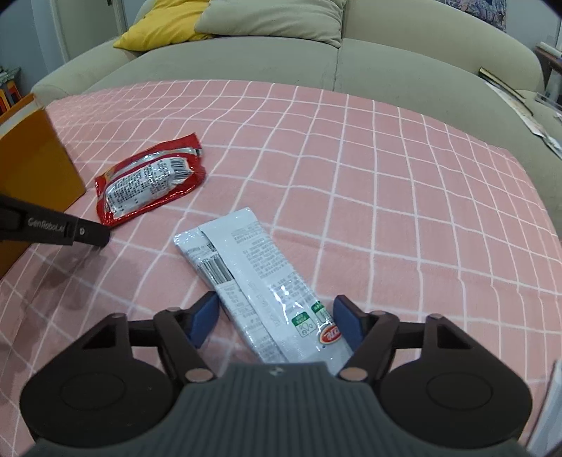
> distance the long white plastic snack packet at pixel (253, 281) and point (378, 298)
In centimetres, please. Just the number.
8.5
> Give a pixel on a grey-green cushion, and its distance along the optical axis in centimetres.
(274, 19), 57.0cm
> What's the z-distance of the grey-green sofa at pixel (351, 63) from the camera in centimetres? Just the number.
48.4
> what is distance of the yellow cushion to the camera
In centimetres, please. Just the number.
61.6
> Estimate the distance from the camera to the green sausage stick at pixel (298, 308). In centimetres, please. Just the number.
Green sausage stick not visible
